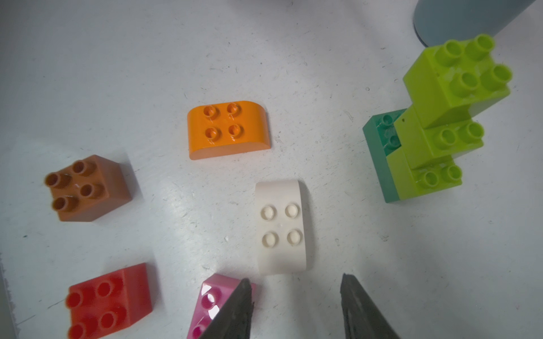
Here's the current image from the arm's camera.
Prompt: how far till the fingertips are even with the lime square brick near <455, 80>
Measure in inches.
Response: 1.3

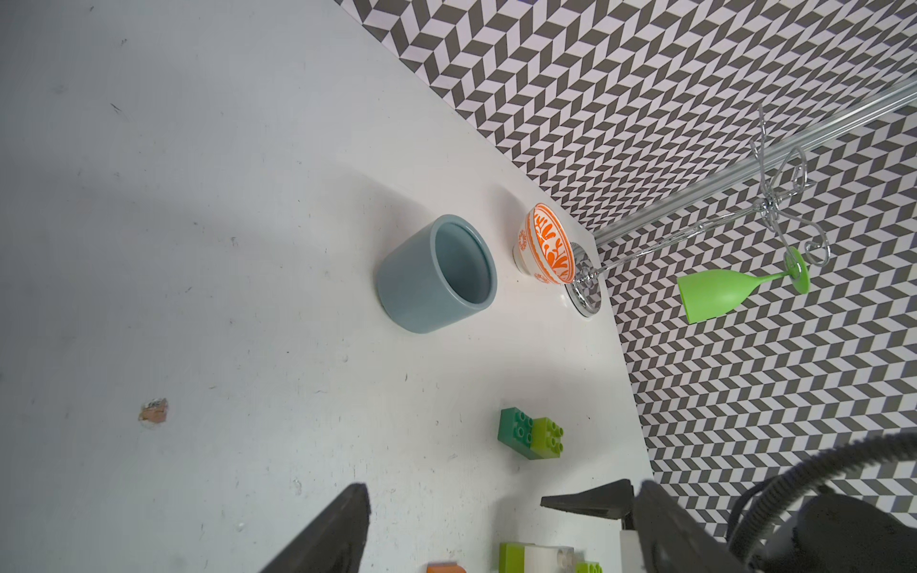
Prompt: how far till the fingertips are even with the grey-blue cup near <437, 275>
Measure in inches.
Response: 6.1

